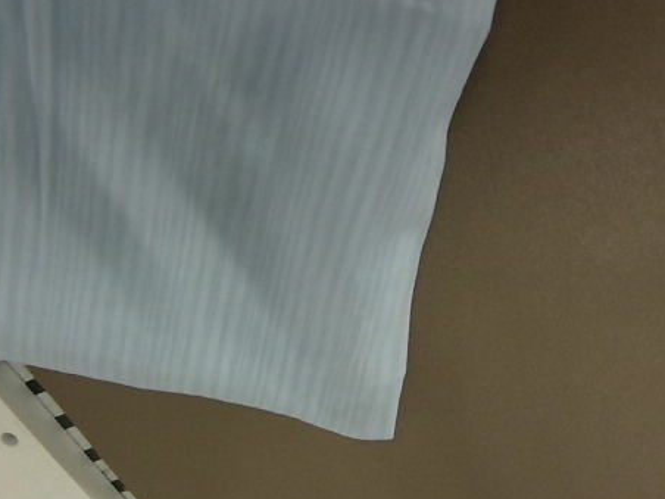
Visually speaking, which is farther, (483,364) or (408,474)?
(408,474)

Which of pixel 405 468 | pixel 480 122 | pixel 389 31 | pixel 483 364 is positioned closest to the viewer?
pixel 389 31

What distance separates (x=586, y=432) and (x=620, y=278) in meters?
0.06

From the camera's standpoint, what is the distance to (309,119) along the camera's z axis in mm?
191

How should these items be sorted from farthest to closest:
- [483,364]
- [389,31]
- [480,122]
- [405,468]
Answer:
1. [405,468]
2. [483,364]
3. [480,122]
4. [389,31]

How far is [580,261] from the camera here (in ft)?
0.72

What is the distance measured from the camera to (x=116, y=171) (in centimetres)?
19.9

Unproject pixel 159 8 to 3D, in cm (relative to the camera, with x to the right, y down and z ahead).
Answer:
(-4.6, -6.5, 18.1)

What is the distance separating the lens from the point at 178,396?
24.7cm

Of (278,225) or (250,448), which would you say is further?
(250,448)

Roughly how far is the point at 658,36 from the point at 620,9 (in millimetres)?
13

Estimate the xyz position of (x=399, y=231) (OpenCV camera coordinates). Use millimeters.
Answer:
(20, -5, 206)

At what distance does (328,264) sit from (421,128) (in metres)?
0.05

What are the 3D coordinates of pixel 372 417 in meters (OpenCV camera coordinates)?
(0.014, 0.058, 0.234)

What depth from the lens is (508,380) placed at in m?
0.24

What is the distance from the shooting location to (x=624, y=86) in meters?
0.20

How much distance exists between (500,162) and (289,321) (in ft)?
0.27

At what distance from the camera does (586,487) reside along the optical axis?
26.2cm

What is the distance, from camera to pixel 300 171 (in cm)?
19.8

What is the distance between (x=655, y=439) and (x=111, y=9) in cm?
23.1

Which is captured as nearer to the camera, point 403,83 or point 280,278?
point 403,83

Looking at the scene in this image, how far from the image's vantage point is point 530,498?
0.870 ft

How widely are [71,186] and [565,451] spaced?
196mm
